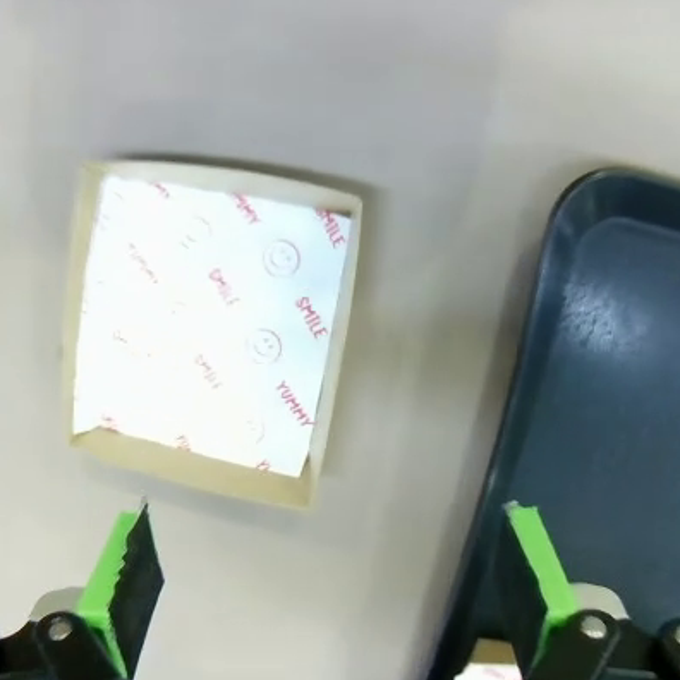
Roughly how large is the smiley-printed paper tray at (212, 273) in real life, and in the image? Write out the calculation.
Real span ≈ 13.6 cm
Edge pixels: (65, 307), (342, 350)
Span in the image = √((342 - 65)² + (350 - 307)²) = 280 px
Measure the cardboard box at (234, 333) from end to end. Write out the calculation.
Real span ≈ 13.5 cm
Edge pixels: (67, 305), (342, 351)
Span in the image = √((342 - 67)² + (351 - 305)²) = 279 px
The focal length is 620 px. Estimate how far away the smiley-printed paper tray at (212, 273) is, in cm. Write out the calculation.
Depth = focal length · real span / span in the image = 620 · 13.6 / 280 = 30.1 cm
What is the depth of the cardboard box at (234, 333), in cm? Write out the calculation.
Depth = focal length · real span / span in the image = 620 · 13.5 / 279 = 30.0 cm
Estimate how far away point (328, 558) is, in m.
0.323
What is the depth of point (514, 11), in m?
0.239
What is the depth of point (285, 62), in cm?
26.5
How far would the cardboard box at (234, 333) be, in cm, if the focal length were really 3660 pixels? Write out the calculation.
Depth = focal length · real span / span in the image = 3660 · 13.5 / 279 = 177.1 cm
